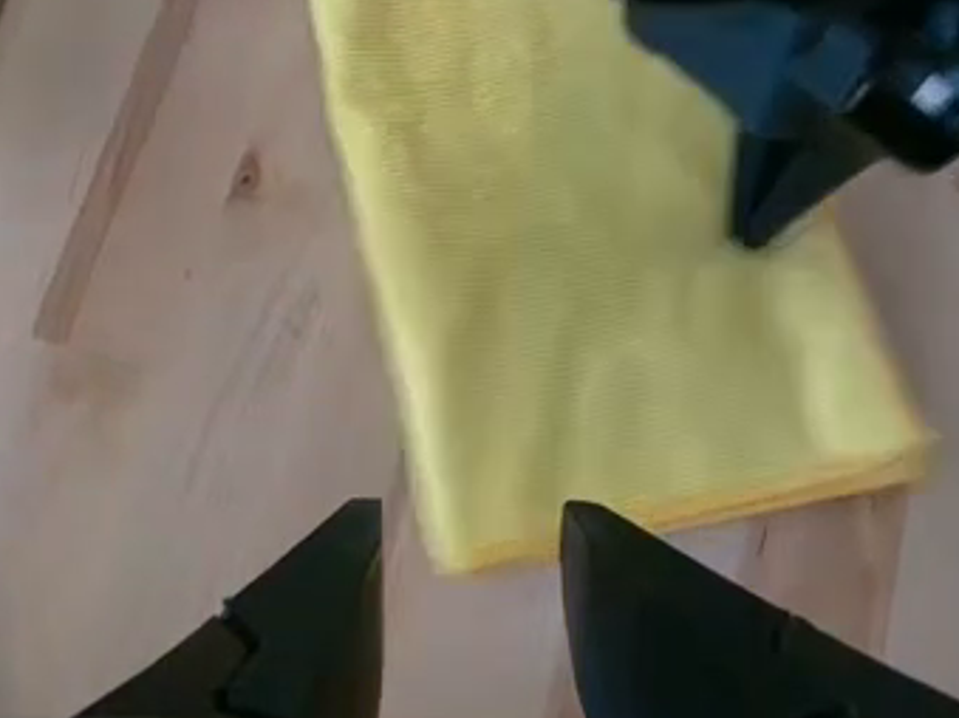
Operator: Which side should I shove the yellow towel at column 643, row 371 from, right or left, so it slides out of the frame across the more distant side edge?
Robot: right
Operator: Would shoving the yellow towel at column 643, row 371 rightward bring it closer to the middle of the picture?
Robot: no
